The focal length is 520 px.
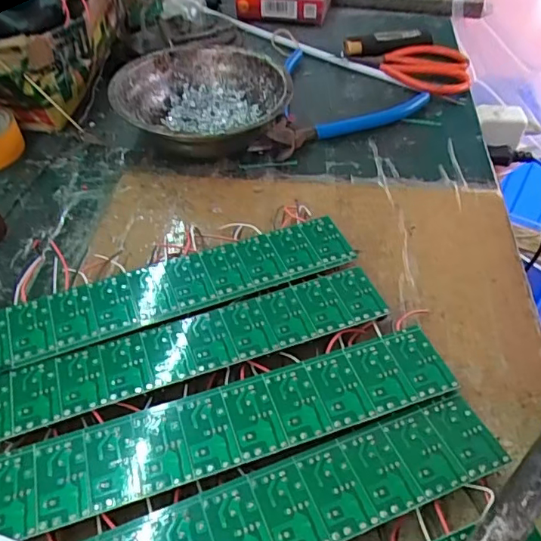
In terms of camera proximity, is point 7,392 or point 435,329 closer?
point 7,392

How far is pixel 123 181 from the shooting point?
1.182ft

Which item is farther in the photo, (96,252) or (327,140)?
(327,140)

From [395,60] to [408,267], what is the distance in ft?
0.784

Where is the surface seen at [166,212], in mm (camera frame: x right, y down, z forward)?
(-68, -38, 340)

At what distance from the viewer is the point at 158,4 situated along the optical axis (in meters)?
0.508

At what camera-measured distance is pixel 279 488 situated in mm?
210

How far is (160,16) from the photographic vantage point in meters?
0.503

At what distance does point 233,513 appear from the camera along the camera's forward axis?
204mm

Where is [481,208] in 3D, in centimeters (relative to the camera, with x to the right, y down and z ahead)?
(13.8, -4.1, 34.3)

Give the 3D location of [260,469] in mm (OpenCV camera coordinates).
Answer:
(-4, 82, 216)

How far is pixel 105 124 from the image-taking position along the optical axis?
0.412 m

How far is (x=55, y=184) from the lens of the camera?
1.194 feet

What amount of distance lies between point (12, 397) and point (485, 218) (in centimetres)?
28.8

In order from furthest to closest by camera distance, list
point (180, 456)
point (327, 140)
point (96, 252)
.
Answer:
point (327, 140)
point (96, 252)
point (180, 456)

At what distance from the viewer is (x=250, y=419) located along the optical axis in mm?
228

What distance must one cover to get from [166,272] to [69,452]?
0.337ft

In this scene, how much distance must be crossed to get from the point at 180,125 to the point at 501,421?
295 millimetres

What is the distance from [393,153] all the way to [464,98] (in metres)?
0.100

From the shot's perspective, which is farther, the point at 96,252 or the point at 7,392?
the point at 96,252

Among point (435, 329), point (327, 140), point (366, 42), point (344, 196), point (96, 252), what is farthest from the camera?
point (366, 42)

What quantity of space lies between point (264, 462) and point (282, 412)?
23 mm

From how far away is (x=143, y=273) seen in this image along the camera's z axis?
282 millimetres
